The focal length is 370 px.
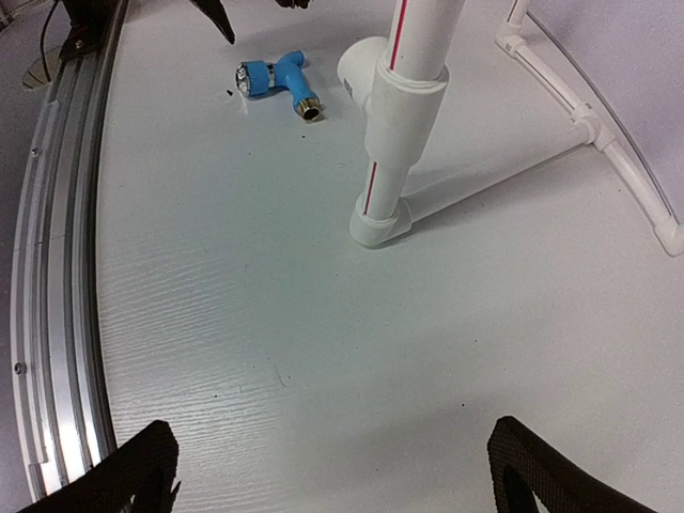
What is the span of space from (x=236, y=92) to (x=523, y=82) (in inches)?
15.01

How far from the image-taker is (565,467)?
6.0 centimetres

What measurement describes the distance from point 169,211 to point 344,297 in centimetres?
17.8

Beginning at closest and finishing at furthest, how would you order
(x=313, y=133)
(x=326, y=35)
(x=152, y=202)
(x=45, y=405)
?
(x=45, y=405), (x=152, y=202), (x=313, y=133), (x=326, y=35)

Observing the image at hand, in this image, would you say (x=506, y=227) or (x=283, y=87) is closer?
(x=506, y=227)

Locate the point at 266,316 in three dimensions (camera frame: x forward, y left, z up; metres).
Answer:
(0.287, 0.054, -0.047)

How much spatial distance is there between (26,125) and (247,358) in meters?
0.419

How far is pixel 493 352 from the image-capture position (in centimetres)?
28.8

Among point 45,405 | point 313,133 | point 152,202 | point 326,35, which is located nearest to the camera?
point 45,405

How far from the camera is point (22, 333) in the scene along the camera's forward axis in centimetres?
24.8

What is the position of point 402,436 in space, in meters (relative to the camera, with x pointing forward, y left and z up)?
(0.259, -0.053, -0.138)

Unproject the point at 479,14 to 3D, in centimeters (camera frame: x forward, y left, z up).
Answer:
(49.4, -24.4, 40.8)

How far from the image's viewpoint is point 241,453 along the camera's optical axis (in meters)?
0.246

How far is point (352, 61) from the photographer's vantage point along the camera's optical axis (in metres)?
0.173

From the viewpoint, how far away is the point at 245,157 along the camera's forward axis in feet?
1.126

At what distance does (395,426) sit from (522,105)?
41.0 cm

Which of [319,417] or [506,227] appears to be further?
[506,227]

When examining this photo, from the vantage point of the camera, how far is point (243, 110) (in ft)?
1.206

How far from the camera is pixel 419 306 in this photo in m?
0.299

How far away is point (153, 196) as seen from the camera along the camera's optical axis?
12.63 inches

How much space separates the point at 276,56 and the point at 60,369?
41.3 centimetres

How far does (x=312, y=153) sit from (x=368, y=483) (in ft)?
0.975
